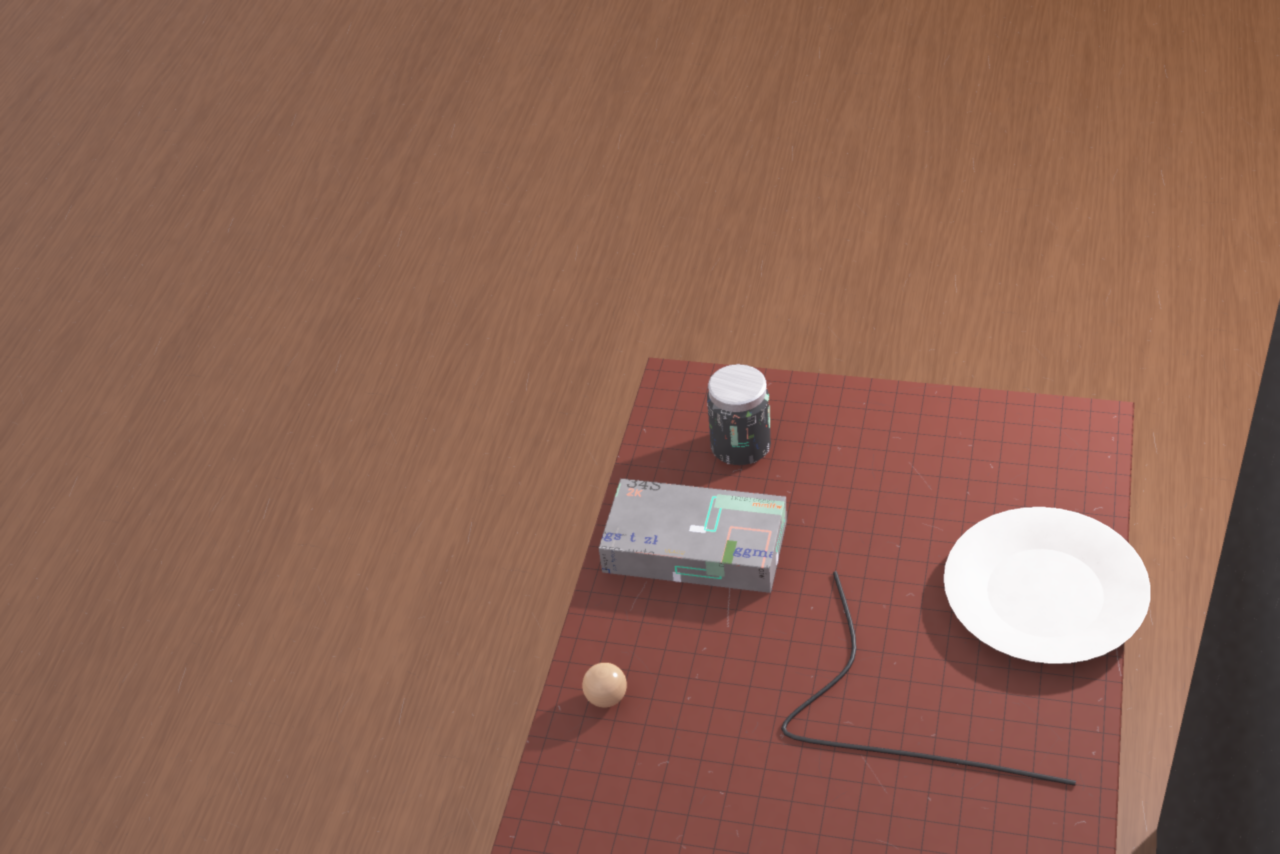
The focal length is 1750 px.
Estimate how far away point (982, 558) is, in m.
1.787
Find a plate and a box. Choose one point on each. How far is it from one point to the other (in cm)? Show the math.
Plate: pixel (1047, 585), depth ≈ 176.2 cm
Box: pixel (694, 535), depth ≈ 180.1 cm
Gap in the image plane ≈ 35.7 cm
Depth gap = 180.1 - 176.2 = 3.9 cm
Straight-line distance = sqrt(gap in the image plane^2 + depth gap^2) = sqrt(35.7^2 + 3.9^2) = 35.9 cm
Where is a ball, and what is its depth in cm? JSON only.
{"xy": [604, 685], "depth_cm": 167.8}
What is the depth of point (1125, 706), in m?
2.675
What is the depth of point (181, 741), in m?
2.776
